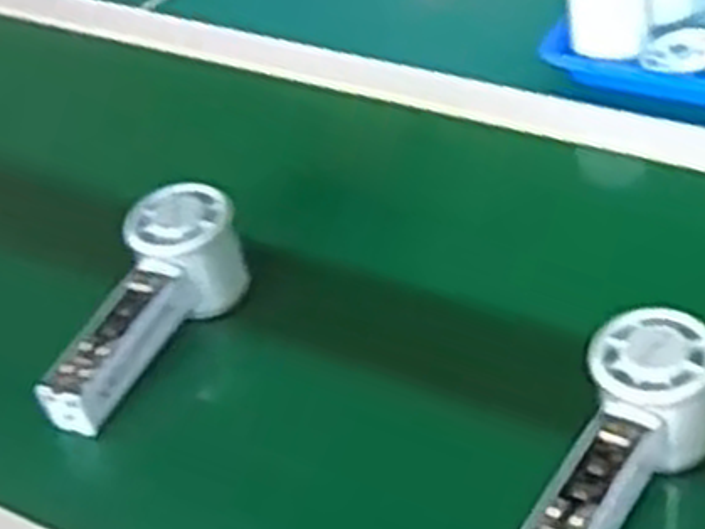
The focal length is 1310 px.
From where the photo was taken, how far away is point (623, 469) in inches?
22.63

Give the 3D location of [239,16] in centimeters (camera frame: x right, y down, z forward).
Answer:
(-8.9, -19.9, 106.6)

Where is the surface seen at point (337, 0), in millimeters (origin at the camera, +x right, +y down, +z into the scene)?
(-12, -214, 1071)

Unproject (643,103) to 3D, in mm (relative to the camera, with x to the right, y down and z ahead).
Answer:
(194, -107, 862)

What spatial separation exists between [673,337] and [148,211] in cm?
30.7

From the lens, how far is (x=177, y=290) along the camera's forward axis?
29.26 inches

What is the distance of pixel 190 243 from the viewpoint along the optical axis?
741 mm

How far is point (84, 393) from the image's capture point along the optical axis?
2.268 ft

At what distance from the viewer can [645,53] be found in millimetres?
889

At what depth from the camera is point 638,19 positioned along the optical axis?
2.904ft

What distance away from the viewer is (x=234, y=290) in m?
0.774

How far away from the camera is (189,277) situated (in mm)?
745

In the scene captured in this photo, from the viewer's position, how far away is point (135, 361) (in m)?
0.720
